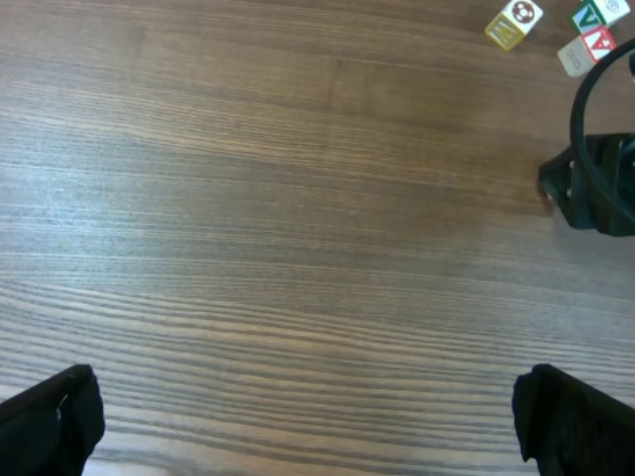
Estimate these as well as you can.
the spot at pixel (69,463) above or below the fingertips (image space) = below
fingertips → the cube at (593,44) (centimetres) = 44
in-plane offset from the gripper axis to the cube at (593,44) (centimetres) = right by 25, then up by 5
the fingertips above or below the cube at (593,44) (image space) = below
